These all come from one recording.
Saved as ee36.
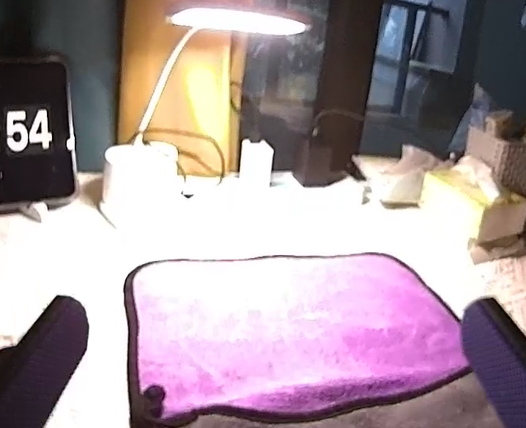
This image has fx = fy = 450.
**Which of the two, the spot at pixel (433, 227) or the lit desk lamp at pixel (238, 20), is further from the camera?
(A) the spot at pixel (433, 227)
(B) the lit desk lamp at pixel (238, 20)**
A

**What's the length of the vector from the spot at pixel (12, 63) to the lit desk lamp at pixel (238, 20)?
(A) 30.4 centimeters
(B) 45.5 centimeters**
A

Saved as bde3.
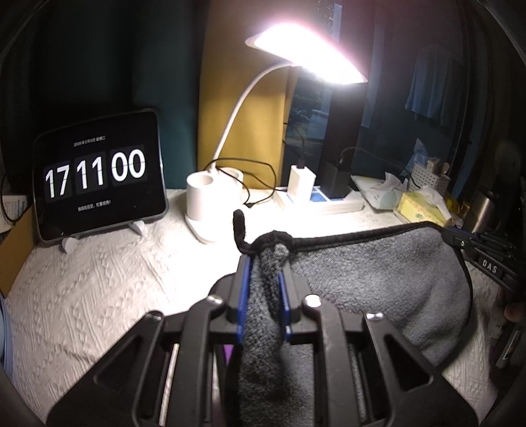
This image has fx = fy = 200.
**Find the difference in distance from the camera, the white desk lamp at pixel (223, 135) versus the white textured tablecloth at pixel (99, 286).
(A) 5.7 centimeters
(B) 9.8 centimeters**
B

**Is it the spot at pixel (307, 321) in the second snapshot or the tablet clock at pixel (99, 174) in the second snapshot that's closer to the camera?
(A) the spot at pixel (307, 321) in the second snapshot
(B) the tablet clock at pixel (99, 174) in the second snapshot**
A

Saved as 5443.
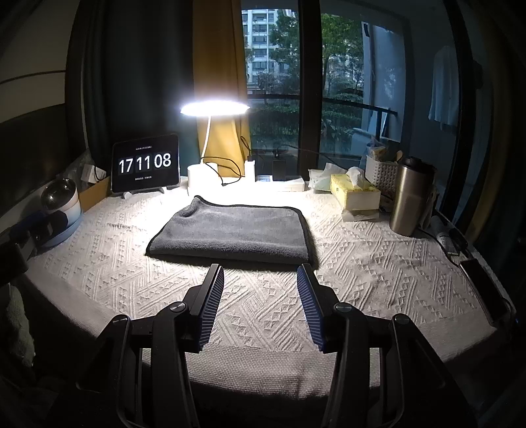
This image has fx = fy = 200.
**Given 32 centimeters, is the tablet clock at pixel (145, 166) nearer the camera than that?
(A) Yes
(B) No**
B

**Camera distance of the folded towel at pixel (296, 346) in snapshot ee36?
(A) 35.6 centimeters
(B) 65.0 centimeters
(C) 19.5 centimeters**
A

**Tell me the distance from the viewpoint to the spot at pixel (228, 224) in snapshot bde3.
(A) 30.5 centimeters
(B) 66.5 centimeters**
A

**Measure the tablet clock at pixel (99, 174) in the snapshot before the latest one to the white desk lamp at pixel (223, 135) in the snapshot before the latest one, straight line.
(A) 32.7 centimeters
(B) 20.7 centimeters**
B

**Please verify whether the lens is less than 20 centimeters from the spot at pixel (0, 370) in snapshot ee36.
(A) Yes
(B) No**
A

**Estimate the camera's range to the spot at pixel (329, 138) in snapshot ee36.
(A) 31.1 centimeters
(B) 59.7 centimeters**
B

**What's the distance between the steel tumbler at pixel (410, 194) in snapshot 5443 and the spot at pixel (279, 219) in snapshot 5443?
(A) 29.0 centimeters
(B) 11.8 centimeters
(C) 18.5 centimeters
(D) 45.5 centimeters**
A

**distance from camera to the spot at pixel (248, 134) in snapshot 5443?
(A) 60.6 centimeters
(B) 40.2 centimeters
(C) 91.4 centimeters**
A

